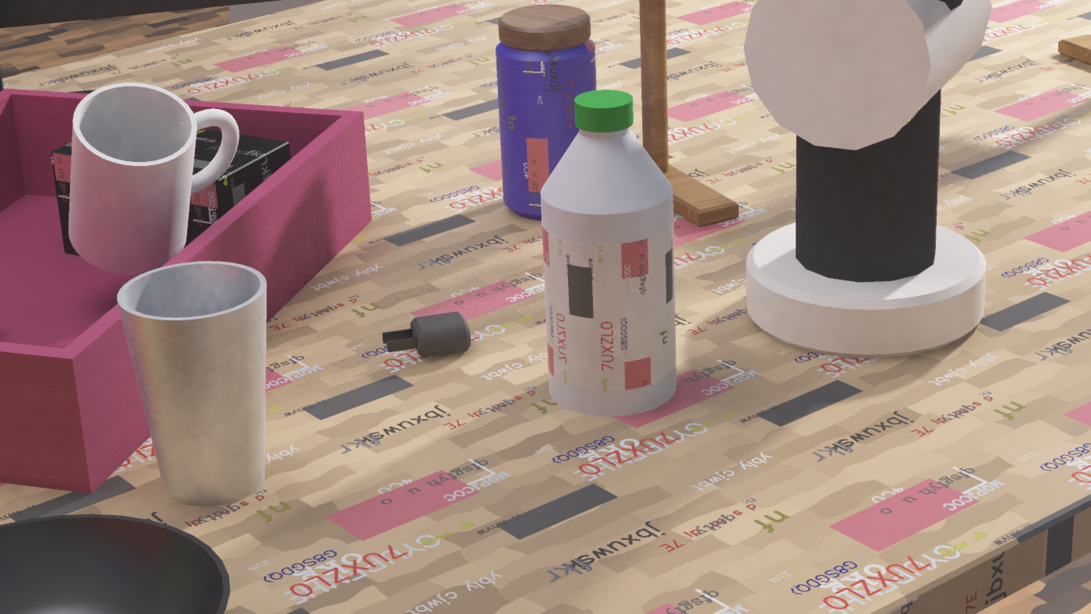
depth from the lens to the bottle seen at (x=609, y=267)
The camera is 1.115 m from the bottle seen at (x=609, y=267).
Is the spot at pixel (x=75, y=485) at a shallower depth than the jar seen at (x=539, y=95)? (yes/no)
yes
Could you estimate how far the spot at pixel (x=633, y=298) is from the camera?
Estimated at 1.124 m.
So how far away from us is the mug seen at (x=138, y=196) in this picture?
Somewhere near 1.218 m.
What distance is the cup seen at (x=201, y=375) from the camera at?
Approximately 1.041 m.
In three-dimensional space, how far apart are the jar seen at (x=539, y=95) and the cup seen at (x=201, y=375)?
Looks like 0.402 m.
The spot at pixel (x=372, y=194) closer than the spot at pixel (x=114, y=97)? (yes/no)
no
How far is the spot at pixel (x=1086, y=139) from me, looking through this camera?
1.511 m, roughly.
